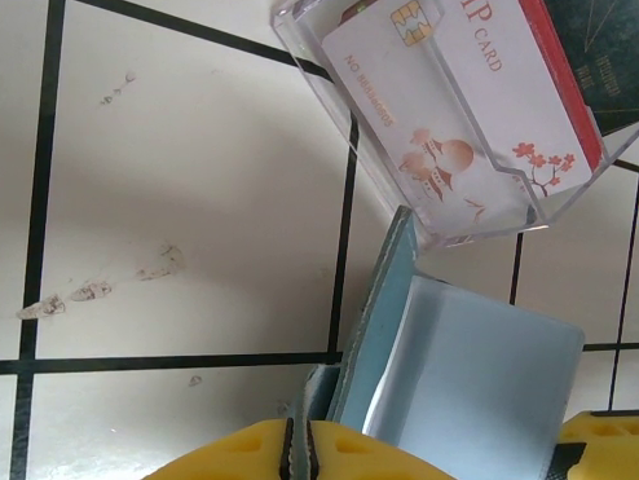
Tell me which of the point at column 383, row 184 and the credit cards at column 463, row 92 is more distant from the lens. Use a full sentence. Comparing the point at column 383, row 184 with the credit cards at column 463, row 92, the object at greater depth is the point at column 383, row 184.
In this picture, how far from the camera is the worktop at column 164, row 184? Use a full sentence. The depth at the worktop at column 164, row 184 is 0.149 m.
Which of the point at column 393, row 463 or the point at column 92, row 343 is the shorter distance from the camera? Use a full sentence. Of the two, the point at column 393, row 463 and the point at column 92, row 343, the one nearest the camera is the point at column 393, row 463.
